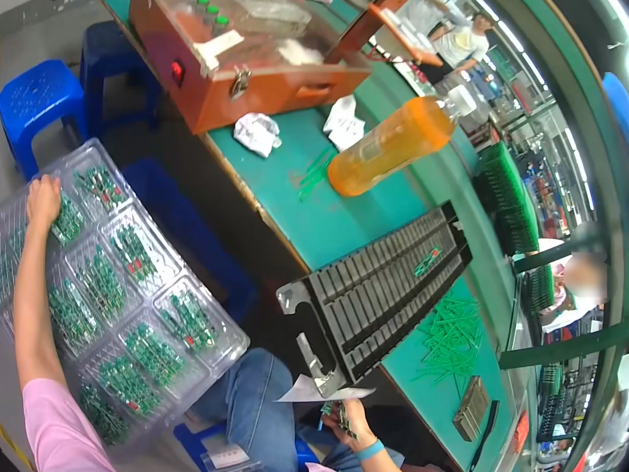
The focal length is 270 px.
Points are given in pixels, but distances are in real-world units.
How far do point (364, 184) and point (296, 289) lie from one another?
16.3 centimetres

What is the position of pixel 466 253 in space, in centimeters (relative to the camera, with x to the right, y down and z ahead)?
(33.9, 3.9, 52.6)

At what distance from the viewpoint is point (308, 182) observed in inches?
14.00

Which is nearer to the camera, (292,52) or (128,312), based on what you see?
(292,52)

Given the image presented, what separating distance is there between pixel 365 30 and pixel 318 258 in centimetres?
34.1

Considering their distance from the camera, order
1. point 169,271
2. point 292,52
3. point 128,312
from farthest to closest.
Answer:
point 169,271
point 128,312
point 292,52

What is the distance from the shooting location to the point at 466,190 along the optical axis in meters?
0.713

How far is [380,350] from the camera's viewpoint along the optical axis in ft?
1.093

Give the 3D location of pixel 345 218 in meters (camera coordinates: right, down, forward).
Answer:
(0.043, -0.024, 0.373)

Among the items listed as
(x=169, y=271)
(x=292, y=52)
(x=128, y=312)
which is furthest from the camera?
(x=169, y=271)

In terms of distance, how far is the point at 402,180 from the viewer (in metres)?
0.487

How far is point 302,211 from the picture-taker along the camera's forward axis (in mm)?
337

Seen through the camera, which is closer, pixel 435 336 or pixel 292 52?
pixel 292 52

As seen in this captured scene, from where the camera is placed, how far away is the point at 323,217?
0.351m

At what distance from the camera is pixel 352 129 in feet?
1.321

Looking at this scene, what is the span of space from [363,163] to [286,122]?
0.134m

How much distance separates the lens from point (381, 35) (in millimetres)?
280

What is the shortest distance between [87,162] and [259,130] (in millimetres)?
406

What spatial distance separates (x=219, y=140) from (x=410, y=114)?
227 mm

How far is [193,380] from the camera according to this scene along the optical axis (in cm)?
41.4

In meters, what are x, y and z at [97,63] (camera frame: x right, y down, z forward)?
(-0.665, -0.557, 0.500)

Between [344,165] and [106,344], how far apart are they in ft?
1.611
